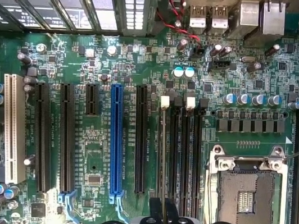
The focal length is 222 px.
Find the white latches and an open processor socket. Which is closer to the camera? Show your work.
White latches: pixel (163, 101), depth ≈ 17.3 cm
Open processor socket: pixel (245, 196), depth ≈ 19.7 cm
Comparison: 17.3 < 19.7
Closer: white latches
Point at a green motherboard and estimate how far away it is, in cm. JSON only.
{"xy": [95, 162], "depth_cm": 19.0}
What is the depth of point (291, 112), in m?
0.197
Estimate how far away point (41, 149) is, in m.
0.180
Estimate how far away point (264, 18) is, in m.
0.162
